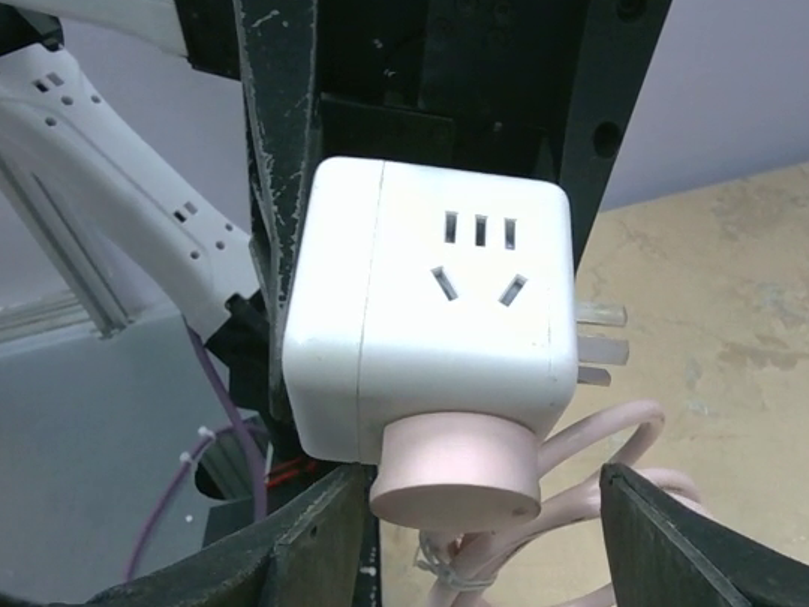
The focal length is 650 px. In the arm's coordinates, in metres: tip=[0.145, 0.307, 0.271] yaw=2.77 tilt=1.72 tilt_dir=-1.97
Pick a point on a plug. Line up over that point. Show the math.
Plug: at (429, 351)
Spot straight below the gripper: (483, 461)
Gap right in the picture: about -0.003 m
Gap up in the picture: about -0.004 m
Picture right, in the arm's axes = (cos(yaw), sin(yaw)) = (cos(2.77), sin(2.77)) = (-0.932, 0.363)
Picture up, in the arm's axes = (-sin(yaw), cos(yaw)) = (-0.363, -0.932)
Move = gap right * picture right + gap up * picture up = -0.003 * (-0.932, 0.363) + (-0.004) * (-0.363, -0.932) = (0.004, 0.003) m
New position = tip + move = (0.145, 0.307) + (0.004, 0.003) = (0.149, 0.310) m
Length of the move = sqrt(0.004^2 + 0.003^2) = 0.005 m
Lined up before moving (within 0.02 m)? 0.005 < 0.02, so yes
